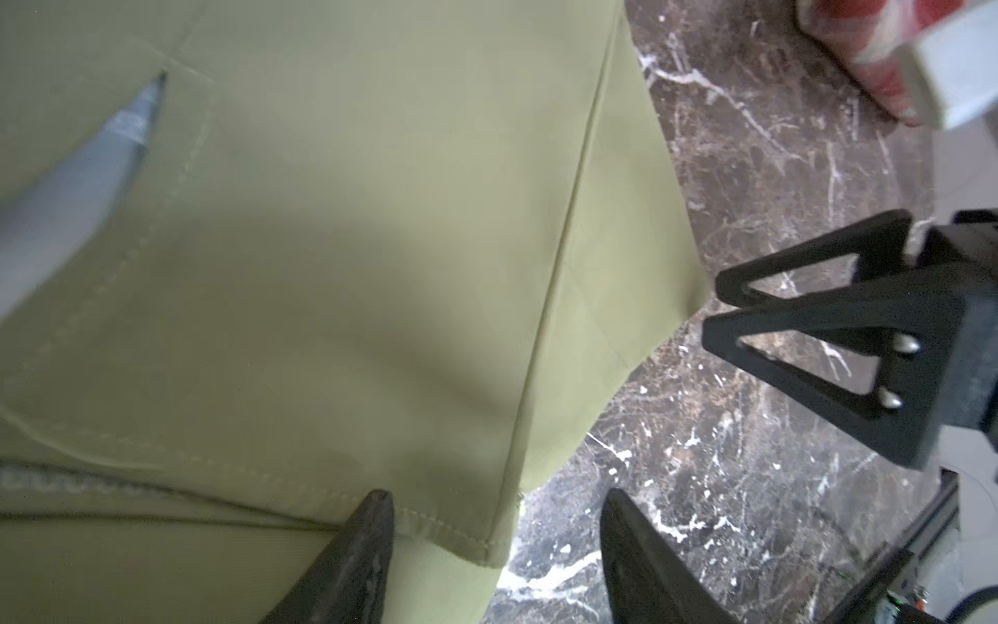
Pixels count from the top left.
Determine the left-right offset of the green cloth @ (x=362, y=170) from the fingertips. Give it in mm.
=> I'd say 42mm left.
Along the gripper's pointing direction, how far is the fingertip plane from the green cloth @ (x=362, y=170), in mm?
=> Estimated 61mm.
